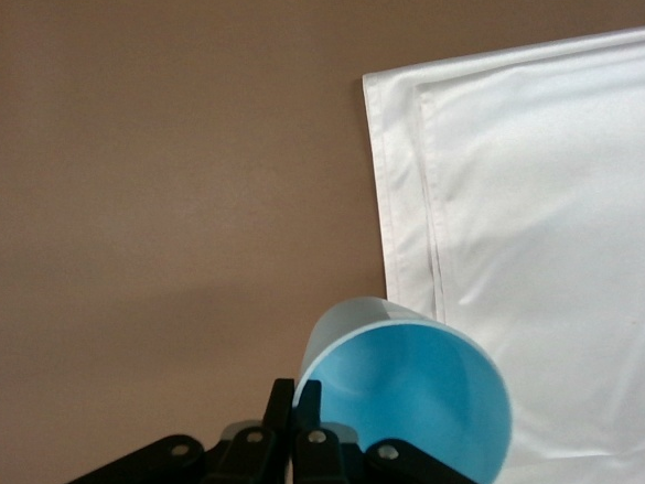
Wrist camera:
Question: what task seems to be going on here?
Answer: Gripping or moving a cup

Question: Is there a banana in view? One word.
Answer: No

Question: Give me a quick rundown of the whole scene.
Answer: A black gripper is at the bottom of the view, with its fingers at the rim of a cup that is blue inside and pale outside. A folded white cloth lies on the right. The surface underneath is plain brown.

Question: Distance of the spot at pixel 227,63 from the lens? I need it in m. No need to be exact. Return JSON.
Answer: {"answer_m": 0.37}

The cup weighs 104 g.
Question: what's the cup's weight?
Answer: The cup weighs 104 g.

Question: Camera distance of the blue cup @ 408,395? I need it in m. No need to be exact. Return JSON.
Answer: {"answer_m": 0.22}

